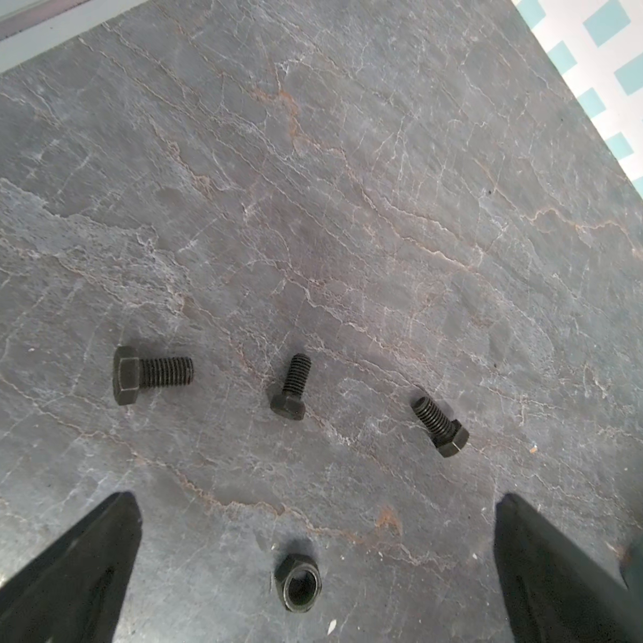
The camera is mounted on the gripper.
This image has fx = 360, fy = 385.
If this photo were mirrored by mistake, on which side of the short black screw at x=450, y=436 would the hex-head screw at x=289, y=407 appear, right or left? Right
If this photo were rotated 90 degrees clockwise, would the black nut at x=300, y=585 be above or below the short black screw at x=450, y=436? Above
